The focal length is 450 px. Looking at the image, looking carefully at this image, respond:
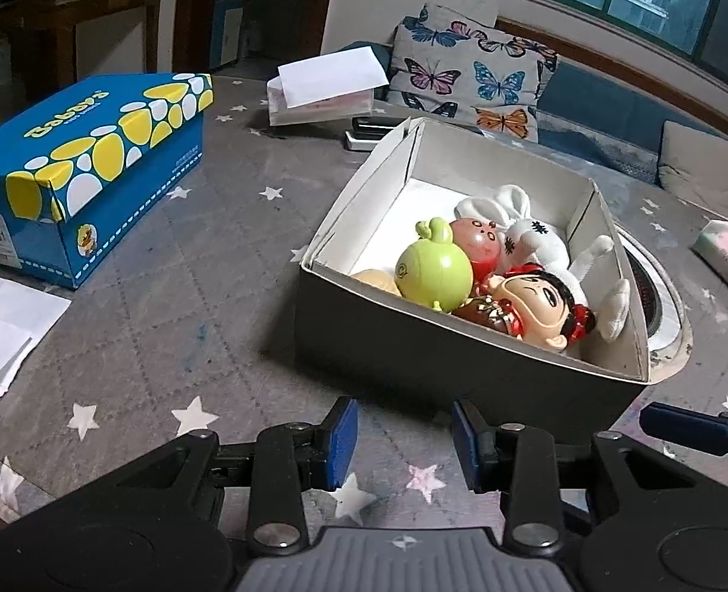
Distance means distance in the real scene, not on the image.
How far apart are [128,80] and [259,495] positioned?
441 mm

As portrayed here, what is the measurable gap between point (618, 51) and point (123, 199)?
8.987 ft

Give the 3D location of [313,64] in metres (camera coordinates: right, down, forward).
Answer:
(-0.068, -0.284, 0.491)

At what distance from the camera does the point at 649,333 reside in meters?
0.34

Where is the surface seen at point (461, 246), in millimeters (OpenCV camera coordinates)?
(67, -35, 300)

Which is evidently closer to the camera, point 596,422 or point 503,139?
point 596,422

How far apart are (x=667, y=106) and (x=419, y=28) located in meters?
1.27

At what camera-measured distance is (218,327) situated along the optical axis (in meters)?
0.28

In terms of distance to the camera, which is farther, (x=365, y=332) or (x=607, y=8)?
(x=607, y=8)

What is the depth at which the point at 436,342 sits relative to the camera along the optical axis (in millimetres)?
211

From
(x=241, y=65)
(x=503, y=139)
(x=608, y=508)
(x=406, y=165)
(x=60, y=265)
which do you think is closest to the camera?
(x=608, y=508)

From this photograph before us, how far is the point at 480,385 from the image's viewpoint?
0.732 ft

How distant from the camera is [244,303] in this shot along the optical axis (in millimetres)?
295

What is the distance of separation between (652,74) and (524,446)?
114.34 inches

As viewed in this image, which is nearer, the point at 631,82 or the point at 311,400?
the point at 311,400

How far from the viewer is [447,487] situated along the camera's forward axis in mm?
215

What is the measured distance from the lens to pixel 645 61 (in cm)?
198.6

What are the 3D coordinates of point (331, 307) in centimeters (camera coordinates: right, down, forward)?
(-1.7, 0.6, 22.4)

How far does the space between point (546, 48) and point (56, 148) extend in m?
1.89

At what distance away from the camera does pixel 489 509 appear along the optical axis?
0.21m

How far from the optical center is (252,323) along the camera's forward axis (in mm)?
282

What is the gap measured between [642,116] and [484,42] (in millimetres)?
878

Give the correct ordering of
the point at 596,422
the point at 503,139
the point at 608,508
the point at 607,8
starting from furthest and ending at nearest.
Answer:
the point at 607,8
the point at 503,139
the point at 596,422
the point at 608,508
